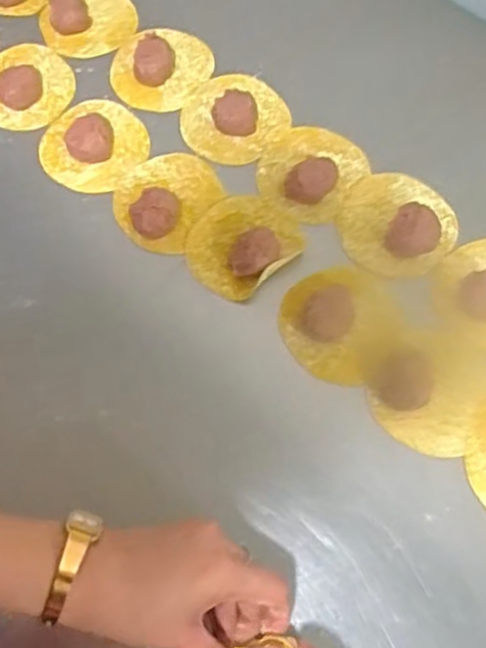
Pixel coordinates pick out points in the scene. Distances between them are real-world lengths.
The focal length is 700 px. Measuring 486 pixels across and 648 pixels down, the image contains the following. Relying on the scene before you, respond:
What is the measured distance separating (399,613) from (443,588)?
0.101 feet

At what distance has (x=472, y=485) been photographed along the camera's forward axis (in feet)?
1.510

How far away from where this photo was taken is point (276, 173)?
0.529 m

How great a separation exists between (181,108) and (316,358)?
23.1 cm

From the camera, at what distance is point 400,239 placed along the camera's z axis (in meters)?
0.503

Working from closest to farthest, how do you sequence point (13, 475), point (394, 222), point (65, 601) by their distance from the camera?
point (65, 601) < point (13, 475) < point (394, 222)

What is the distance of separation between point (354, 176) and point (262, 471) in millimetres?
230

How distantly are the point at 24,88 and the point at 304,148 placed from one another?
0.739ft

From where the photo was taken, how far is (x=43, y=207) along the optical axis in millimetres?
520

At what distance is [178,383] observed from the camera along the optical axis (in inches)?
18.74

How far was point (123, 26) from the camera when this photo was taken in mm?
569

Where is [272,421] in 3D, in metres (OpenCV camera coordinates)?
(0.019, 0.064, 0.471)

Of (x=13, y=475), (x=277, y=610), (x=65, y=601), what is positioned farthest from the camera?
(x=13, y=475)

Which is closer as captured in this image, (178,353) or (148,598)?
(148,598)

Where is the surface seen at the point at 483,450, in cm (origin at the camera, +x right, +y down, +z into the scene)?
(15.3, 8.0, 46.5)

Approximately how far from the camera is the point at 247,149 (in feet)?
1.761

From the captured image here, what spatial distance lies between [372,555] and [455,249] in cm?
22.1

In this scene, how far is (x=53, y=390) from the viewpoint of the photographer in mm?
471

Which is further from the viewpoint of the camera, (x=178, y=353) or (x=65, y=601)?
(x=178, y=353)

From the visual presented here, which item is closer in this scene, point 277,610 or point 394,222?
point 277,610

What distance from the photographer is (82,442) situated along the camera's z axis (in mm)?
460

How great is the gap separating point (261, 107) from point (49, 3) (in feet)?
0.665

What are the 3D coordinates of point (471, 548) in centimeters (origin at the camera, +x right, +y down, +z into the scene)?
(13.9, 13.7, 44.9)
